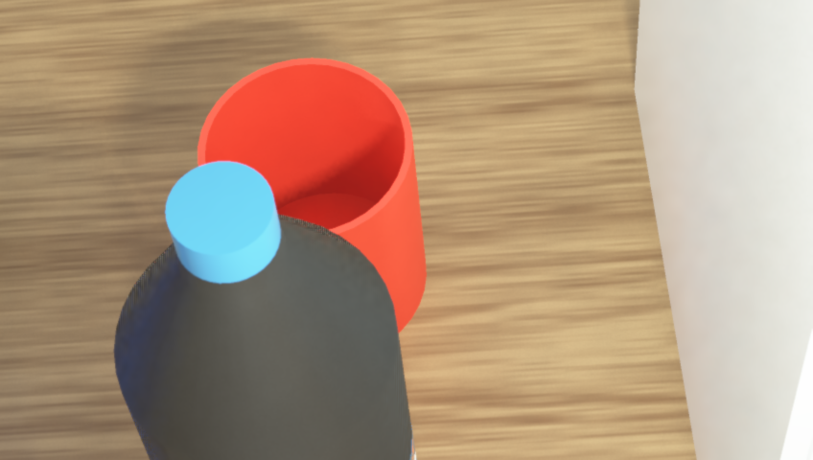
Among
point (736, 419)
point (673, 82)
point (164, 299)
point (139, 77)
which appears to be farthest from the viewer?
point (139, 77)

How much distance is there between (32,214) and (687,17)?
340mm

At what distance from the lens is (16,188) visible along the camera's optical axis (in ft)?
3.057

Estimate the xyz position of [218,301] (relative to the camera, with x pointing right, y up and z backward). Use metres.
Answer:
(-0.053, -0.020, -0.568)

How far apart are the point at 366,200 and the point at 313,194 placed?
0.025m

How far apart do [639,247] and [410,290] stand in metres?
0.108

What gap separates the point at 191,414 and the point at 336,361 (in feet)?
0.150

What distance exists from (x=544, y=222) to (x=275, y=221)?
362 millimetres

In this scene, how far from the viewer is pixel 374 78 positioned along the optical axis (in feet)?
2.696

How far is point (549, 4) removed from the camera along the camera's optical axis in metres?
0.966

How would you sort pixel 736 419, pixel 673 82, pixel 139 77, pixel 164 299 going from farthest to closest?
pixel 139 77 → pixel 673 82 → pixel 736 419 → pixel 164 299

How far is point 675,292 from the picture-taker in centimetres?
85.9

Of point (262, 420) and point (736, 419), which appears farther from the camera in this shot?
point (736, 419)

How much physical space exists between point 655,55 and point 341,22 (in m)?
0.185

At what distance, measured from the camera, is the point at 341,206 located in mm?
911

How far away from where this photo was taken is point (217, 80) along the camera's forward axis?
37.62 inches

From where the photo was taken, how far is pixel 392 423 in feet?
2.085

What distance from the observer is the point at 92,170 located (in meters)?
0.934

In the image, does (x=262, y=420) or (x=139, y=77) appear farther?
(x=139, y=77)

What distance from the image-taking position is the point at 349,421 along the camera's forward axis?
0.602m

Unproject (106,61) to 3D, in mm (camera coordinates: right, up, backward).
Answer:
(-143, 81, -965)

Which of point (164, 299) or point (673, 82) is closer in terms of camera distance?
point (164, 299)

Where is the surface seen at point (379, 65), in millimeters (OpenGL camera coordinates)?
(-13, 78, -954)
